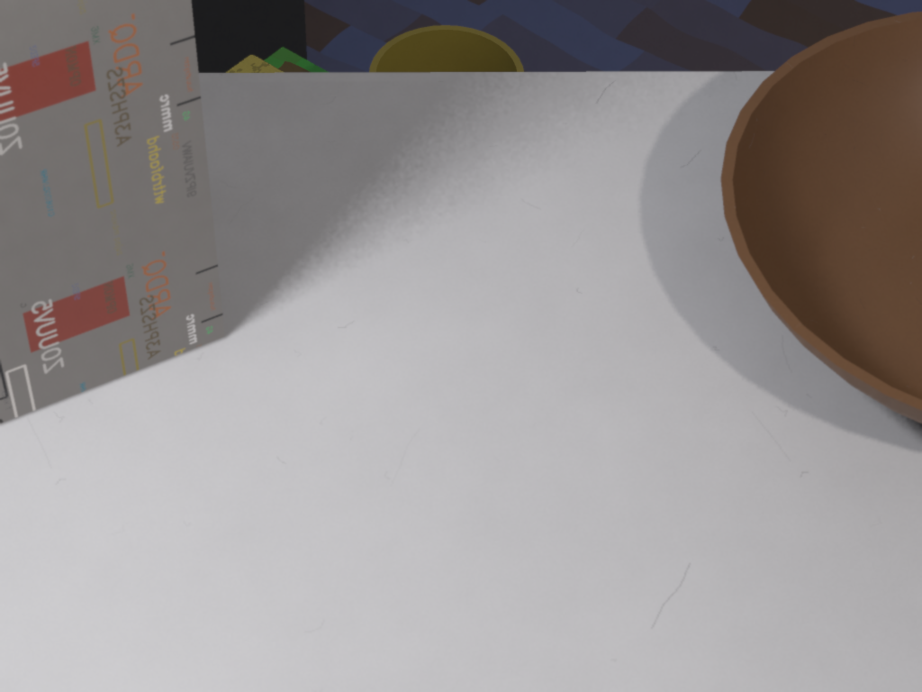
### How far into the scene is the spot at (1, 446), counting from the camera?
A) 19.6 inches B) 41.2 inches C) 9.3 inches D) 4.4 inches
A

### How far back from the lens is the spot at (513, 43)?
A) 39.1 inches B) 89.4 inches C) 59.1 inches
B

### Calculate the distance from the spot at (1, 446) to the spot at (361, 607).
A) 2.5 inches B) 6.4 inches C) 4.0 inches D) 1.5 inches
C

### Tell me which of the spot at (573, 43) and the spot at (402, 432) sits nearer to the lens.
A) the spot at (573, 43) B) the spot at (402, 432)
B

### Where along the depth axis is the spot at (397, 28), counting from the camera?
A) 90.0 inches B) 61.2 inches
A

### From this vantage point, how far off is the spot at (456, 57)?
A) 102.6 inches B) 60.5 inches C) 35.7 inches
C

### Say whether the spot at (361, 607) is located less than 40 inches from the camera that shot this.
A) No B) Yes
B

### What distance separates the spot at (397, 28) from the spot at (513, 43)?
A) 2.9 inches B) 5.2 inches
B

